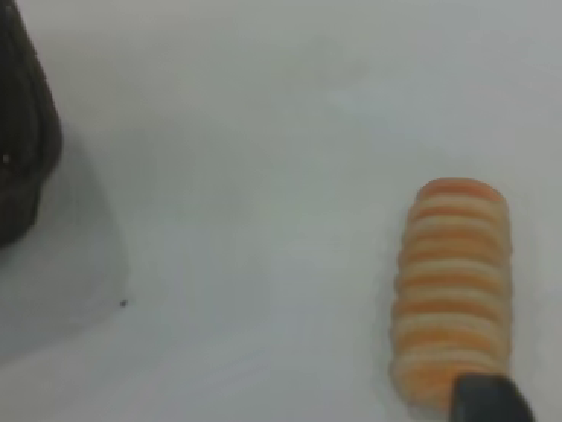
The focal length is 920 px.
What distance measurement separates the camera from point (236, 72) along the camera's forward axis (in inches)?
26.89

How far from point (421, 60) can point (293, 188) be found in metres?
0.145

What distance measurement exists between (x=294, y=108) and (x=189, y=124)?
0.247 feet

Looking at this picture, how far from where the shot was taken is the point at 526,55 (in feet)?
2.169

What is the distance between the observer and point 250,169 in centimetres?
62.3

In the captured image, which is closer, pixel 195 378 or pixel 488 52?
pixel 195 378

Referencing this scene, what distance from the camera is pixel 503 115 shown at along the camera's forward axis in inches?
24.75

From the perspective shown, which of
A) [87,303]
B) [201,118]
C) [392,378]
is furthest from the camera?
[201,118]

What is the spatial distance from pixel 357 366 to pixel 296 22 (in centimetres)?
30.0

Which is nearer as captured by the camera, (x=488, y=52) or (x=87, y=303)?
(x=87, y=303)

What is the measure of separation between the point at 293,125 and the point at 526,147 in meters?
0.156

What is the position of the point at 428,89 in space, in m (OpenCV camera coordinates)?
(0.103, -0.085, 0.651)

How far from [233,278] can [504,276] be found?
6.38 inches

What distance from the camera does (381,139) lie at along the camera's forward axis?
627 millimetres

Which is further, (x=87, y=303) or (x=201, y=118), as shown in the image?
(x=201, y=118)

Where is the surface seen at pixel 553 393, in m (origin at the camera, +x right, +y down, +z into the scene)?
(0.145, 0.098, 0.501)

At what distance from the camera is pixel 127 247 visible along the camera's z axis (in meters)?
0.591

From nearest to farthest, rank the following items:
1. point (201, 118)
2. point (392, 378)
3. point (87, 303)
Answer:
point (392, 378) → point (87, 303) → point (201, 118)

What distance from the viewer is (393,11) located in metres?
0.705

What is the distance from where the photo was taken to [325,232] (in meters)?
0.584

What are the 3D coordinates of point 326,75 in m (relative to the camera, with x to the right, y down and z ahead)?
(0.033, -0.098, 0.671)

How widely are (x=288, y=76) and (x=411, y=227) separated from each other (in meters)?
0.187

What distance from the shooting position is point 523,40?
670mm
